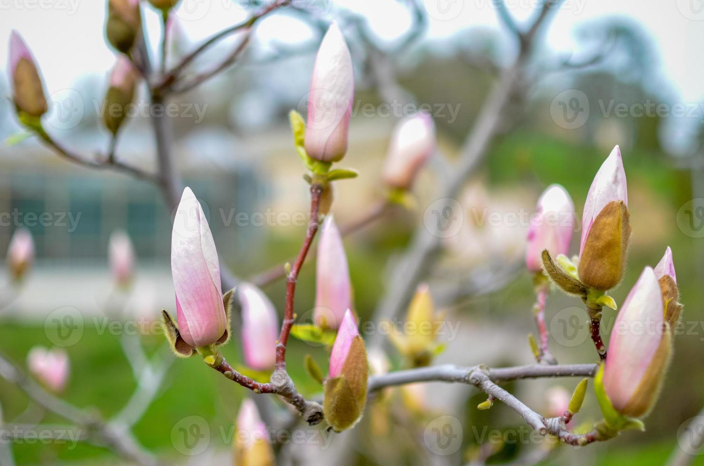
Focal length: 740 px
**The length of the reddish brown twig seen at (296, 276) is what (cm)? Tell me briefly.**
Around 8.8 centimetres long.

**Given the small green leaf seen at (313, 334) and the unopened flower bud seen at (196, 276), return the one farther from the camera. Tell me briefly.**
The small green leaf sits farther back.

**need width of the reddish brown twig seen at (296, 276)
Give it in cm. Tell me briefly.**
0.4 centimetres, roughly.

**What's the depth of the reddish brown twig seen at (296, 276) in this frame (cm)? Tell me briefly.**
About 34.6 centimetres from the camera.

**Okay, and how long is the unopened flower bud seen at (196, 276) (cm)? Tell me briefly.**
About 6.6 centimetres.

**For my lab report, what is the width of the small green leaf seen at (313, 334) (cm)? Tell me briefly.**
It measures about 0.9 centimetres.

